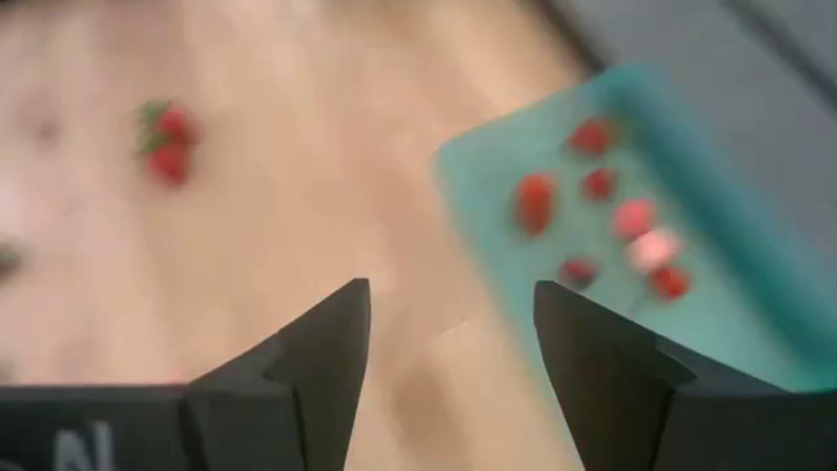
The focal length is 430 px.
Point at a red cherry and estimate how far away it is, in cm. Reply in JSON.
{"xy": [536, 187], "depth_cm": 31.6}
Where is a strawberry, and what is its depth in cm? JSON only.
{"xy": [166, 161], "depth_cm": 37.0}
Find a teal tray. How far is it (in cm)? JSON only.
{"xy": [753, 315], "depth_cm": 31.9}
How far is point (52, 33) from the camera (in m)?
0.47
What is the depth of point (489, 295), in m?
0.34
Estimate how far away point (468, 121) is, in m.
0.40
